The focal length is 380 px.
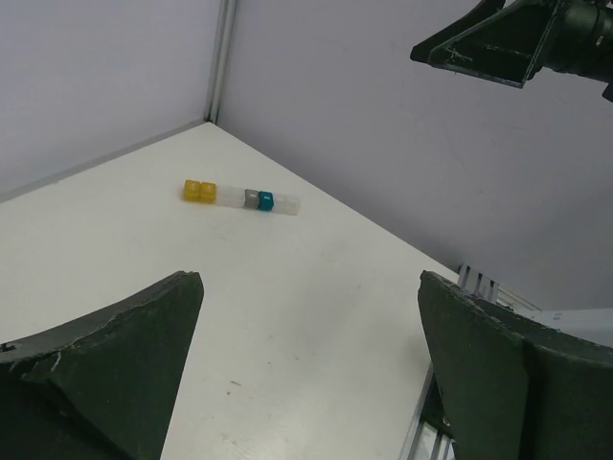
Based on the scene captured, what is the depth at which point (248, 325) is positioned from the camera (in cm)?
56.8

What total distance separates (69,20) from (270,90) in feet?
1.364

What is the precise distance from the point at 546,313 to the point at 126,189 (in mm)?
706

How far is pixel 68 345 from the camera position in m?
0.075

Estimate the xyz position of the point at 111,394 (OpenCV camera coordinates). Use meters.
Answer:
(-0.045, 0.037, 0.085)

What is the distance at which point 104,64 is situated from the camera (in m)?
0.643

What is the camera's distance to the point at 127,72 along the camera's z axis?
69.2 centimetres

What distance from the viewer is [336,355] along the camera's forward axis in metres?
0.578

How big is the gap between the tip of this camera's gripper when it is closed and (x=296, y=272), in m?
0.527

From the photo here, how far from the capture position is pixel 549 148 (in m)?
0.665

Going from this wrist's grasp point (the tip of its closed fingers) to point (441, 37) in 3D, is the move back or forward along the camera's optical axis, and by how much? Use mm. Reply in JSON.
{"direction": "forward", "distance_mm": 239}

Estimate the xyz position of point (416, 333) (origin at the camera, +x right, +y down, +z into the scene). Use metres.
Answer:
(0.192, 0.174, 0.658)

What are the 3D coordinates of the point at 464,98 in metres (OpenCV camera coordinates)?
(0.292, -0.252, 0.693)

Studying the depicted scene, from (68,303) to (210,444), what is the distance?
26.9 centimetres

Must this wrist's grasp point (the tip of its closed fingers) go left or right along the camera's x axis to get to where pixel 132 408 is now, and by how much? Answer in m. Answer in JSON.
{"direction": "left", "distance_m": 0.045}

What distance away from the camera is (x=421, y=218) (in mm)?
847

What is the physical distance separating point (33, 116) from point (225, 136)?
40.7 centimetres

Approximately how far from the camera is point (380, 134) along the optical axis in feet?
2.624

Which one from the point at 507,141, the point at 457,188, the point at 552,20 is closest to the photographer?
the point at 552,20

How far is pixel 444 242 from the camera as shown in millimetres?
850

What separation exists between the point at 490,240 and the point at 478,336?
30.86 inches

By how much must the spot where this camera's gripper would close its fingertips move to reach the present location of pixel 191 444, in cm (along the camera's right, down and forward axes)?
(-13.5, 22.7, 28.4)

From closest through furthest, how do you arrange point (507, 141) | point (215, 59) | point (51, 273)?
point (51, 273) < point (507, 141) < point (215, 59)

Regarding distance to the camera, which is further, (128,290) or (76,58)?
(76,58)

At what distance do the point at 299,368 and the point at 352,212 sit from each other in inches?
16.21

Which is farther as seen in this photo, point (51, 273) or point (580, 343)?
point (51, 273)

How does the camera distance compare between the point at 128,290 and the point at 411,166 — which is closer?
the point at 128,290
